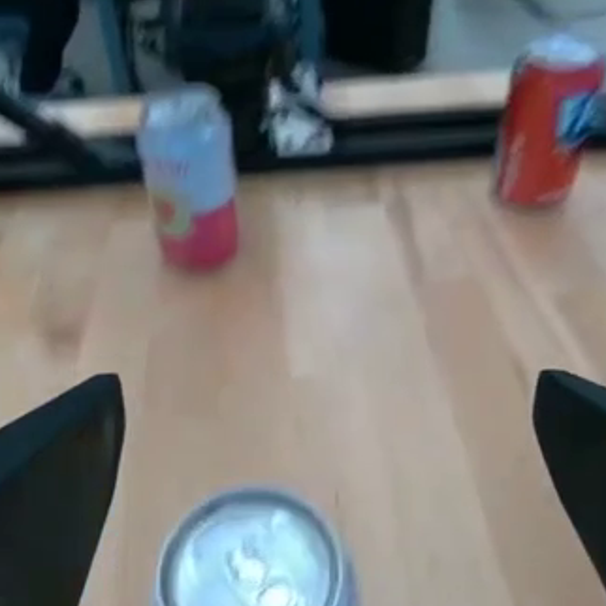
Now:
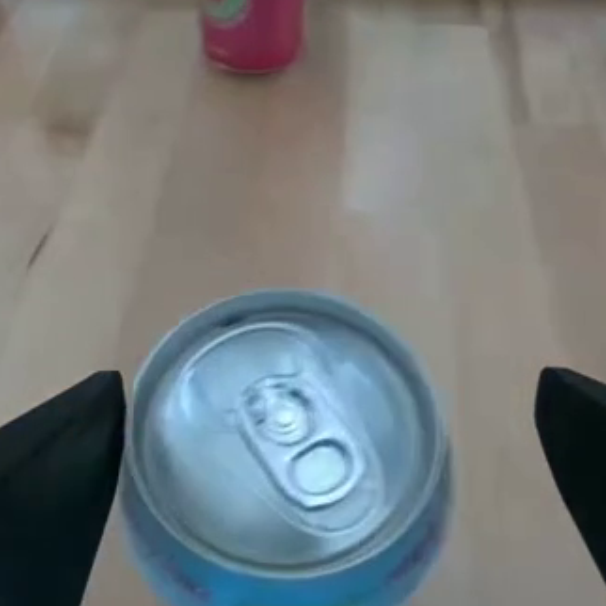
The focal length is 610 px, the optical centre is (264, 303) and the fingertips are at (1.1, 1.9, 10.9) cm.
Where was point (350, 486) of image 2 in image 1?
out of view
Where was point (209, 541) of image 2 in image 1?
out of view
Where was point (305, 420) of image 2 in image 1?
[264, 570]
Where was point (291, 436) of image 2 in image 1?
[255, 581]
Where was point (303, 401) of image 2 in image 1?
[260, 559]
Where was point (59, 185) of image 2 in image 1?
[59, 381]
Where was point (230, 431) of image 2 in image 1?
[219, 581]
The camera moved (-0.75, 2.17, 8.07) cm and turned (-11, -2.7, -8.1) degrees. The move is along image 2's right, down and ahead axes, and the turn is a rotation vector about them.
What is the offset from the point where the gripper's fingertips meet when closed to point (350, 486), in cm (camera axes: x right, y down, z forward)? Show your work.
Same point in image 1: out of view, so can't triangulate
Depth by eye ~ 9.5 cm
Right of the camera = (x - centre x) * depth / focal length = (350 - 264) * 9.5 / 610 = 1.3 cm
Down from the camera = (y - centre y) * depth / focal length = (486 - 303) * 9.5 / 610 = 2.9 cm
Offset = (right, down, depth) - fingertips = (1.3, 2.9, 9.5) - (1.1, 1.9, 10.9) = (0.2, 1.0, -1.4) cm
Between the fingers? yes
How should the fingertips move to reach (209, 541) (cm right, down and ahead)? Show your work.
Same point in image 1: out of view, so can't triangulate
Depth by eye ~ 9.3 cm
Right of the camera = (x - centre x) * depth / focal length = (209 - 264) * 9.3 / 610 = -0.8 cm
Down from the camera = (y - centre y) * depth / focal length = (541 - 303) * 9.3 / 610 = 3.6 cm
Offset = (right, down, depth) - fingertips = (-0.8, 3.6, 9.3) - (1.1, 1.9, 10.9) = (-1.9, 1.7, -1.6) cm
Between the fingers? maybe
